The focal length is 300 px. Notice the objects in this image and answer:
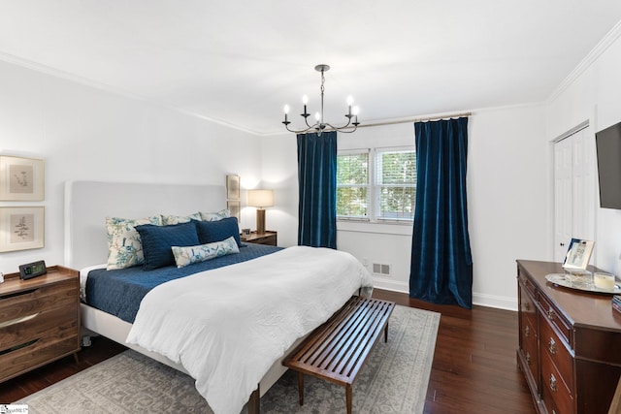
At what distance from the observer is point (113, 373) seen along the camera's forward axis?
233cm

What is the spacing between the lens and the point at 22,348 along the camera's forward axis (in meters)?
2.18

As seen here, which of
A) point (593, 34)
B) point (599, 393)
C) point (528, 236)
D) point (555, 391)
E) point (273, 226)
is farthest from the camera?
point (273, 226)

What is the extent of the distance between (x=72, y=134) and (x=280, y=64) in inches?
82.4

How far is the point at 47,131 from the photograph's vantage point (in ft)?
8.72

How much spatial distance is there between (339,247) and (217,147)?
2388mm

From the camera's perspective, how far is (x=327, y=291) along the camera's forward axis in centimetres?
246

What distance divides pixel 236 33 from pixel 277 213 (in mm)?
3488

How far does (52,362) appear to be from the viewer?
2432 millimetres

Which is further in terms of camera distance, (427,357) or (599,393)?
(427,357)

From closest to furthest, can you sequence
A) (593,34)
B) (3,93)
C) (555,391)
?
(555,391) < (593,34) < (3,93)

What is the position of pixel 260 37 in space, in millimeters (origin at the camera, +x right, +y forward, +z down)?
(-346, 2074, -1177)

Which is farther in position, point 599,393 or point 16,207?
point 16,207

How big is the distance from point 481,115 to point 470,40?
194 centimetres

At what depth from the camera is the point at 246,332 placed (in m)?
1.69

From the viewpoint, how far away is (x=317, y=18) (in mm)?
1859

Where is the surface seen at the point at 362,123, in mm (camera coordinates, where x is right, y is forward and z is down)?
(773, 4457, -1242)

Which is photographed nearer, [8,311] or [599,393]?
[599,393]

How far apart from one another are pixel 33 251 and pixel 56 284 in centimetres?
52

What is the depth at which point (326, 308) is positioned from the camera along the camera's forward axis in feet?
7.75

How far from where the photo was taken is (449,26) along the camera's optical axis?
6.36 ft

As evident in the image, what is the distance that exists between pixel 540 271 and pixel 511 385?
88 cm

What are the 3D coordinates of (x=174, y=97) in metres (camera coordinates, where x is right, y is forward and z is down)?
(-1.54, 3.38, -1.24)
